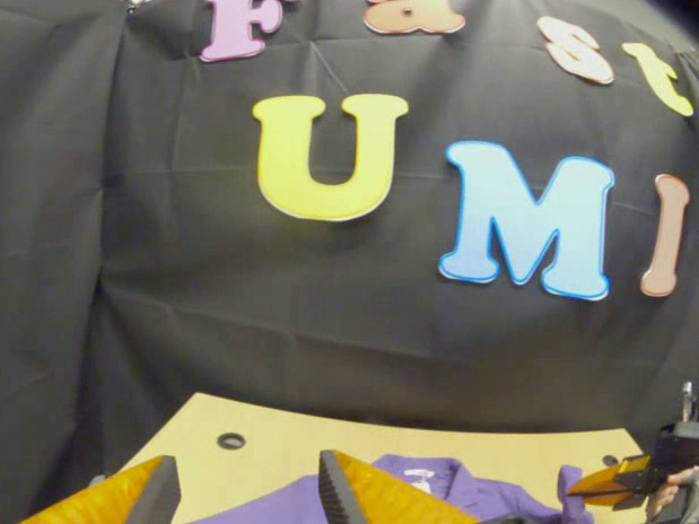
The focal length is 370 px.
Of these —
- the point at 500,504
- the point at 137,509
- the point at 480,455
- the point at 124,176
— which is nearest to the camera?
the point at 137,509

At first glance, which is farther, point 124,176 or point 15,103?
point 124,176

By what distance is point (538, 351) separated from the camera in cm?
74.2

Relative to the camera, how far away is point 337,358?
0.803 metres

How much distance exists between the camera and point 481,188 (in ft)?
2.413

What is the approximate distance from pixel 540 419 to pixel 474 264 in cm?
48.8

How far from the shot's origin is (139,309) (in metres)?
0.869

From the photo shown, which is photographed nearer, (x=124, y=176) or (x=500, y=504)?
(x=500, y=504)

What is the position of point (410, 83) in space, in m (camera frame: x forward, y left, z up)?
(0.755, -0.171, 0.476)

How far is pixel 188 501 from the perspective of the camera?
1.360ft

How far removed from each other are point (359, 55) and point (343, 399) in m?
0.948

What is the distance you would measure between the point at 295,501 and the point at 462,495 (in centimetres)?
30.2

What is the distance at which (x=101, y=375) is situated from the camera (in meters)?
0.910

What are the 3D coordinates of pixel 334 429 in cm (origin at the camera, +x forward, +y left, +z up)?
(71.9, 1.5, -41.5)

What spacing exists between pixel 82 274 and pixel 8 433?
0.601m

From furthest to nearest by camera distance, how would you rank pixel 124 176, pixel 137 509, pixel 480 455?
pixel 124 176 → pixel 480 455 → pixel 137 509

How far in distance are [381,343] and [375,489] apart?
70.0cm

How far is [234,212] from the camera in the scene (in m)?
0.822

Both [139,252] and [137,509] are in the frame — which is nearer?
[137,509]

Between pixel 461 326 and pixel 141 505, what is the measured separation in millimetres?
760

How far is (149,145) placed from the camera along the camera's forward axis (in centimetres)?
85.8

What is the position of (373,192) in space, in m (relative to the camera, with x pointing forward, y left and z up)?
(0.783, -0.057, 0.172)

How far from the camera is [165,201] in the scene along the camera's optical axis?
2.799 feet
